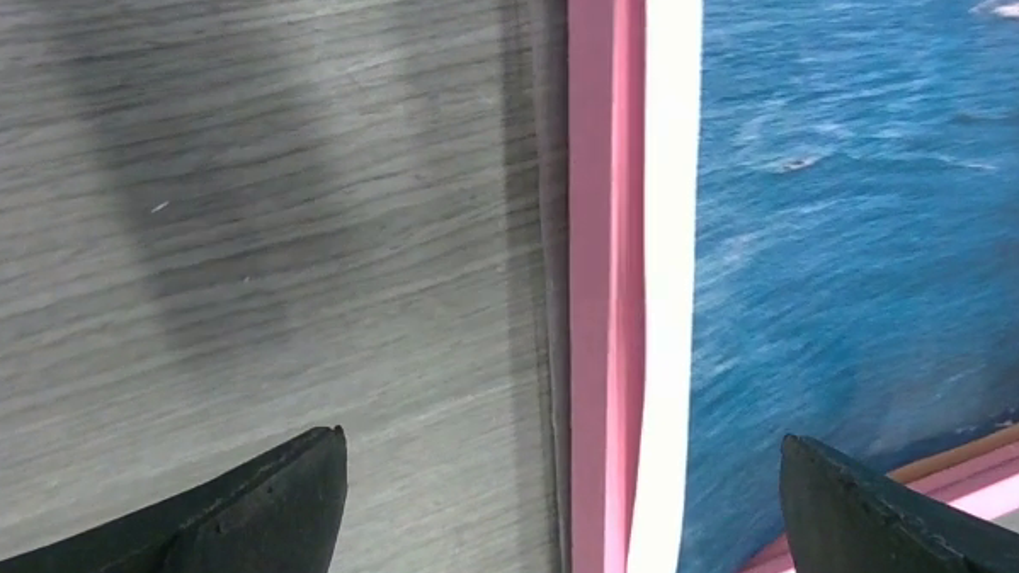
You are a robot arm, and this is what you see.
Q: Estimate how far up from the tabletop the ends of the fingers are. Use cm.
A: 5.1
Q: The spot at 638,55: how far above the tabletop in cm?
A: 2.0
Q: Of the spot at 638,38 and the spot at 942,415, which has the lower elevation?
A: spot at 942,415
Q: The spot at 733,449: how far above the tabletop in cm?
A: 1.6
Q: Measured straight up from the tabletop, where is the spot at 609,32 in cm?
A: 1.7
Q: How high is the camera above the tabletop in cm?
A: 16.3
